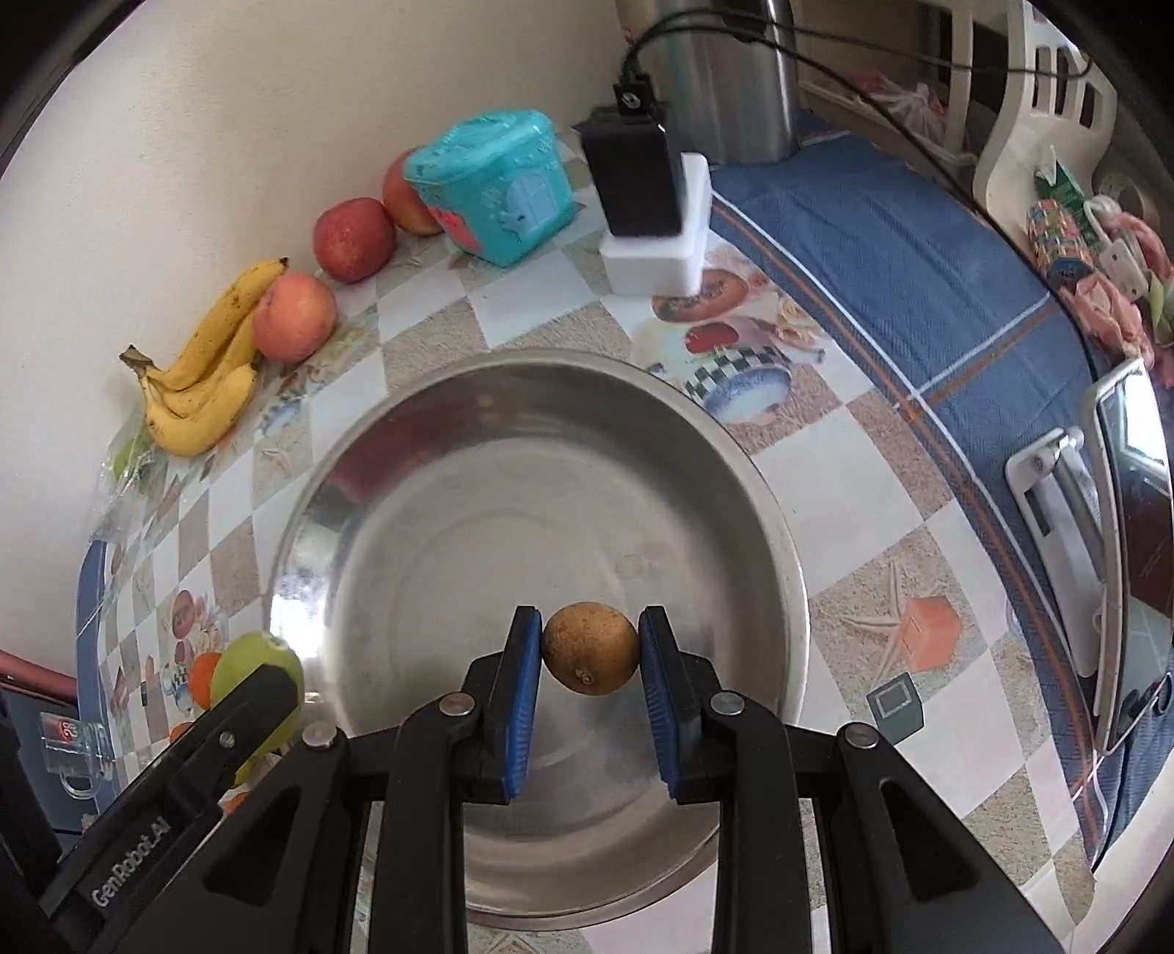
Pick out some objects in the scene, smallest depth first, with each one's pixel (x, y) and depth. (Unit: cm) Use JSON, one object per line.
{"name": "orange cube", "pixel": [930, 628], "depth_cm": 13.1}
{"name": "black power adapter", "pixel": [632, 151], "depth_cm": 14.8}
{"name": "teal plastic container", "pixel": [497, 183], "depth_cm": 20.3}
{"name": "stainless steel basin", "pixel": [486, 486], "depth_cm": 20.5}
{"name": "red apple", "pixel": [296, 315], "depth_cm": 25.6}
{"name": "red apple", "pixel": [400, 200], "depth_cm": 26.8}
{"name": "red apple", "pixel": [353, 239], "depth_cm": 27.3}

